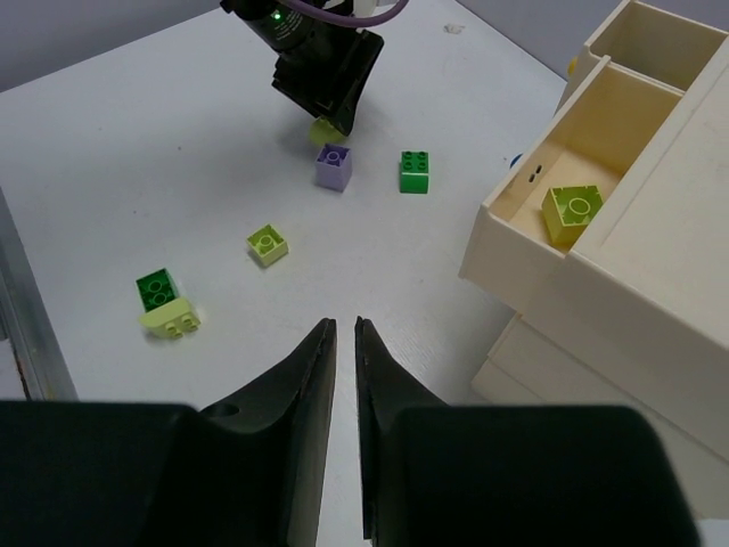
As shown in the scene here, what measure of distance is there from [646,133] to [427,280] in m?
0.24

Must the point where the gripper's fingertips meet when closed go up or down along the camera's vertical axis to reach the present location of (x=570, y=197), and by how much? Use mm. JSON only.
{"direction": "up", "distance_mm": 71}

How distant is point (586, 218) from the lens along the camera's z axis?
0.927 feet

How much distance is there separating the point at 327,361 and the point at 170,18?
2.608ft

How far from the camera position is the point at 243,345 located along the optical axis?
1.448ft

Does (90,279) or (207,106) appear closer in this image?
(90,279)

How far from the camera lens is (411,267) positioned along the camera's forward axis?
47.8 cm

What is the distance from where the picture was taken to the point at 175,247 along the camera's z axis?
497 millimetres

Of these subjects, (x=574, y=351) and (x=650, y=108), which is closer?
(x=574, y=351)

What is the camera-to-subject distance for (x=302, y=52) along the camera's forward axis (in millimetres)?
428

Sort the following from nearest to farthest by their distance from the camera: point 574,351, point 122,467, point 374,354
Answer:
point 122,467, point 374,354, point 574,351

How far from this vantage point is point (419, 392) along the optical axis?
0.289ft

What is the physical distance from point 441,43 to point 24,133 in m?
0.59

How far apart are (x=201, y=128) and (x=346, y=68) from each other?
0.23 metres

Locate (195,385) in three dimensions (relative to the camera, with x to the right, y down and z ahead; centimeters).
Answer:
(-16.2, 10.0, 42.3)

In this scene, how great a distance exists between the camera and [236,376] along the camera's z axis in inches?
16.80

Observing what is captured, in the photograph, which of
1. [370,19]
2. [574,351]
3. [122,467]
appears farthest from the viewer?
[370,19]

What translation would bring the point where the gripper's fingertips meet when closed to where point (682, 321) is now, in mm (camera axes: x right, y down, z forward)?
(143, 1, 40)

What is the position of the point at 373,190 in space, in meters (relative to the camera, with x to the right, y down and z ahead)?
(0.009, -0.106, 0.528)

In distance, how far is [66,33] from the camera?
0.65 meters

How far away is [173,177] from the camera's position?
1.790 feet

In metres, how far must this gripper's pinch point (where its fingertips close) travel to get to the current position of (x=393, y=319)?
0.30

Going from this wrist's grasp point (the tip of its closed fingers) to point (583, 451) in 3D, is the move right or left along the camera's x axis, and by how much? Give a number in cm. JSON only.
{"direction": "right", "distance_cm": 2.2}

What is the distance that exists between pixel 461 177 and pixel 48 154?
52.8cm

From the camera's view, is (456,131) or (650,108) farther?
(456,131)

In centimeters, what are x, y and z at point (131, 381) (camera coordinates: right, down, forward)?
(-22.5, 9.7, 42.7)

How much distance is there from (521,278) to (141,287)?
37.5 centimetres
